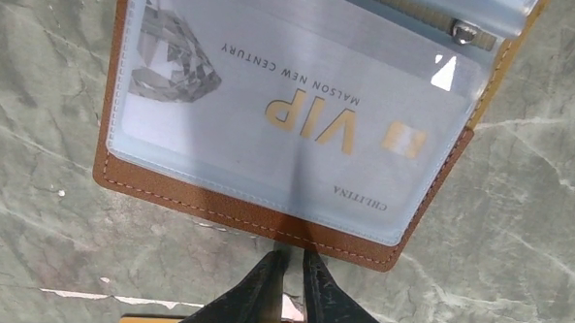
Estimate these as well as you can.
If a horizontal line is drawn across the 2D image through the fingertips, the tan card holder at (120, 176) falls above it.
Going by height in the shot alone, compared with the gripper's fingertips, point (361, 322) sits lower.
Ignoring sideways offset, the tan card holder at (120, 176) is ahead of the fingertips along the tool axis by 0.9 cm.
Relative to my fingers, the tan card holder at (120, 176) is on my left.
